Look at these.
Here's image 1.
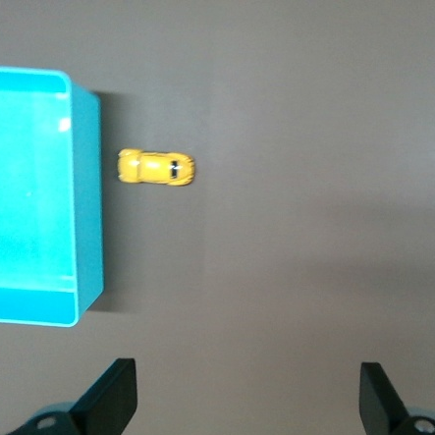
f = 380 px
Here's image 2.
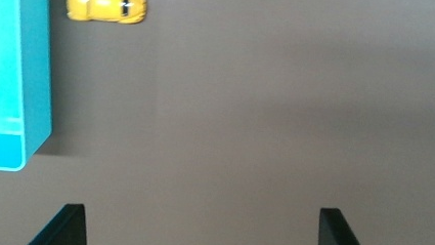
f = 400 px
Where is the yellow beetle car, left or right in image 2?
Left.
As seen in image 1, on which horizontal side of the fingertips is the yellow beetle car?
Left.
